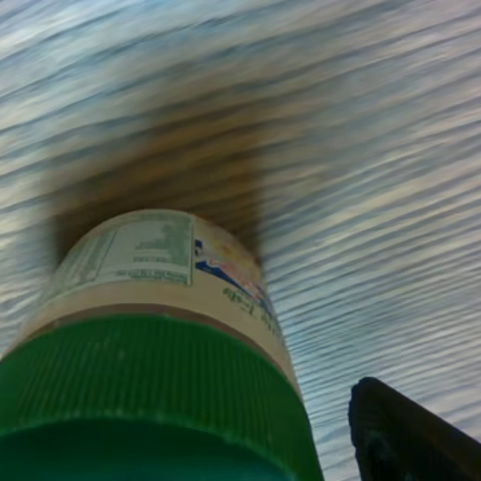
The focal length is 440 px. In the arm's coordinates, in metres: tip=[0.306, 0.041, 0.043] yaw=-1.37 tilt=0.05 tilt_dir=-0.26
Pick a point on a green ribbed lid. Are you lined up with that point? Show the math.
Green ribbed lid: at (131, 396)
Where the gripper would land: (180, 286)
Offset right in the picture ≈ -0.008 m
Offset up in the picture ≈ 0.021 m (measured parallel to the ground, though from here the point appears below the landing spot)
Picture right, in the arm's axes = (cos(yaw), sin(yaw)) = (cos(-1.37), sin(-1.37)) = (0.199, -0.980)
Picture up, in the arm's axes = (-sin(yaw), cos(yaw)) = (0.980, 0.199)
Move = offset right * picture right + offset up * picture up = -0.008 * (0.199, -0.980) + 0.021 * (0.980, 0.199) = (0.019, 0.012) m
New position = tip + move = (0.306, 0.041) + (0.019, 0.012) = (0.325, 0.053) m
Length of the move = sqrt(0.019^2 + 0.012^2) = 0.022 m
Lined up (within 0.02 m)? 0.022 >= 0.02, so no
